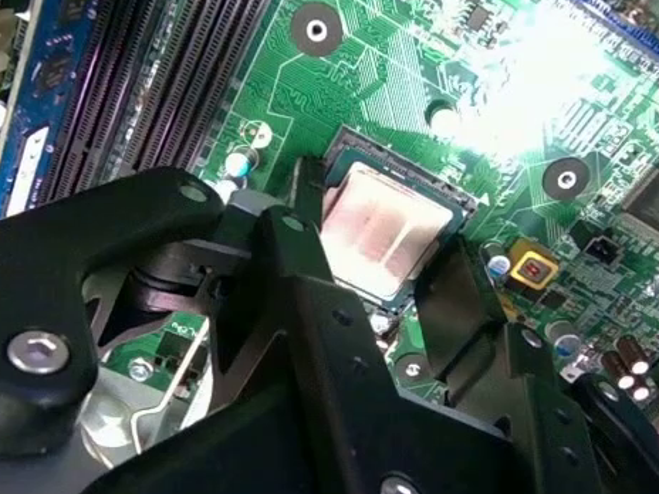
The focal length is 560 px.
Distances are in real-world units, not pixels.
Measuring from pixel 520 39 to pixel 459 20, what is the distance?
0.015 m

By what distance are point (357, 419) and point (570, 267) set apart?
0.373 ft

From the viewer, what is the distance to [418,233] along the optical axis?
14.9cm

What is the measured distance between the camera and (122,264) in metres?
0.088

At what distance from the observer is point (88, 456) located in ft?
0.218

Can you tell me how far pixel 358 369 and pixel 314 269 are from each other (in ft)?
0.084

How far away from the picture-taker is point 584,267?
0.527ft

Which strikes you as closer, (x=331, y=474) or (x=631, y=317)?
(x=331, y=474)

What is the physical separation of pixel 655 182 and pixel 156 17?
13.1 centimetres

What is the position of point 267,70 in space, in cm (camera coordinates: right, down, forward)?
(-1.5, -4.3, 13.7)

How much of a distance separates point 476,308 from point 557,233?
4.5 centimetres

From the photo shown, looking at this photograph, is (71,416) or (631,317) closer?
(71,416)

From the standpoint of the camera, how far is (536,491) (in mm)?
74

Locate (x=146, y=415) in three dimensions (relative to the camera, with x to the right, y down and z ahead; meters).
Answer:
(-0.066, 0.061, 0.204)

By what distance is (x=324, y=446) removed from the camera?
68 mm

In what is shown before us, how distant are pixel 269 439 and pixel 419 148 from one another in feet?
0.314

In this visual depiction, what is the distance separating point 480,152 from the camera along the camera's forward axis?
0.145 metres

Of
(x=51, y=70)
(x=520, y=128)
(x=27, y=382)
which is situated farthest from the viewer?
(x=520, y=128)

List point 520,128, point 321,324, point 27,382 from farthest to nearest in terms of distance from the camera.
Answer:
point 520,128
point 321,324
point 27,382

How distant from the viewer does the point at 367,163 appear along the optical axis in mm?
145

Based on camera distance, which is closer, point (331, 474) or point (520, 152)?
point (331, 474)

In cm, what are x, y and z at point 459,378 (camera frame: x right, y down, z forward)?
(2.9, 3.0, 12.5)

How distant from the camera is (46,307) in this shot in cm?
7.0
